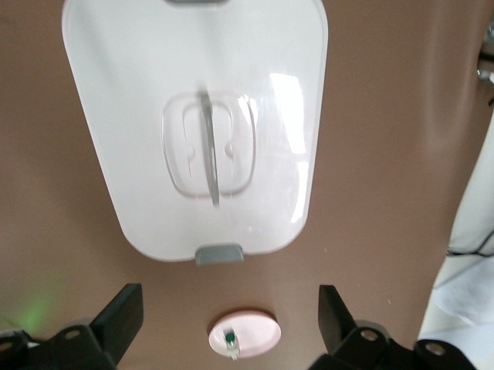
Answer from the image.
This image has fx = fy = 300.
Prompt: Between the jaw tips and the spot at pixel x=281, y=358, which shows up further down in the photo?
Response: the spot at pixel x=281, y=358

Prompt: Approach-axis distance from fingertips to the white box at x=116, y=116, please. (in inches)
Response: 5.4 in

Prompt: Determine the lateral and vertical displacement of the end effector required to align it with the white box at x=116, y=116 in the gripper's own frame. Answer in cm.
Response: left 12.0 cm, then up 12.1 cm

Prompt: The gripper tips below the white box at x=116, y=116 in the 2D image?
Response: yes

